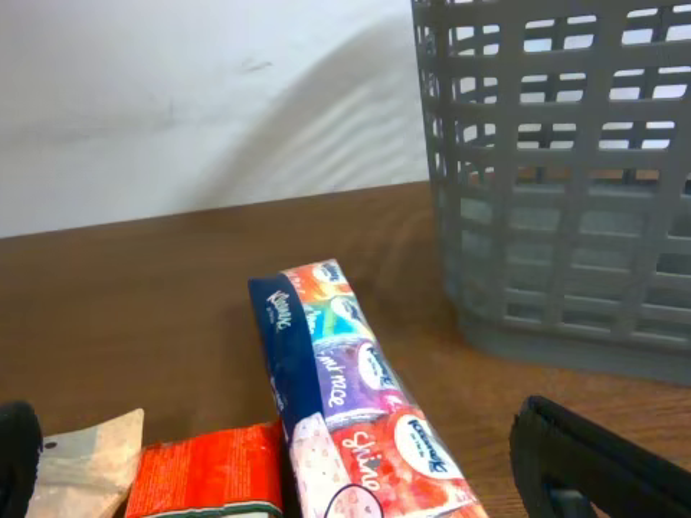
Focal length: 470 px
Input: What is the fingertip distance to the basket at (586, 100) in cm?
Output: 19.8
